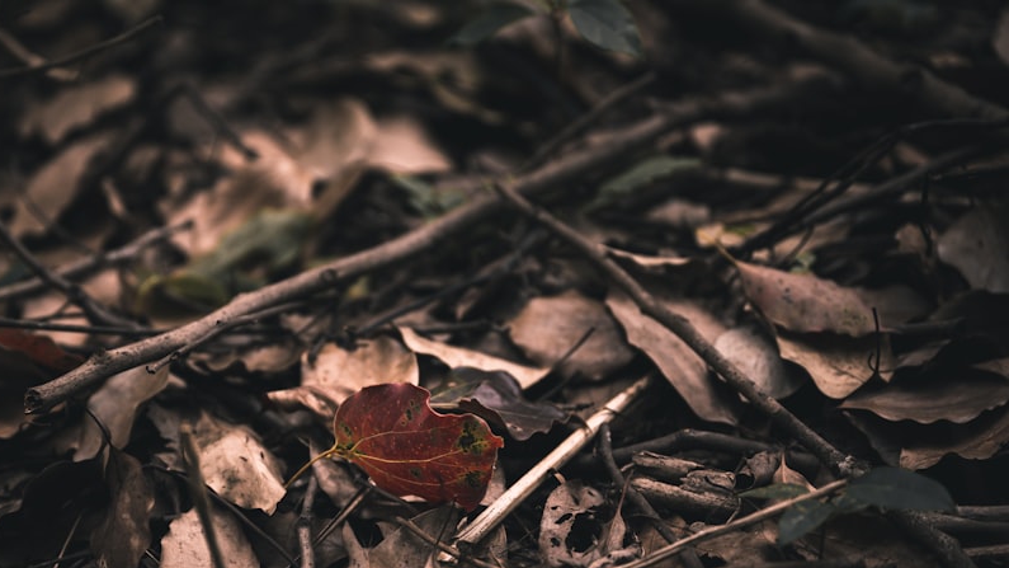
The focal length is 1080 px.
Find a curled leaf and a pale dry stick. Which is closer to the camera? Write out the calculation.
Curled leaf: pixel (415, 445), depth ≈ 34.7 cm
Pale dry stick: pixel (411, 240), depth ≈ 46.4 cm
Compare the depths: 34.7 < 46.4
Closer: curled leaf
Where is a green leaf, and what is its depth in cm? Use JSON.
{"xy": [896, 492], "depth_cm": 31.2}
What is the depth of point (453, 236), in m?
0.474
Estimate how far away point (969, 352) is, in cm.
39.1
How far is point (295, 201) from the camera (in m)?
0.523
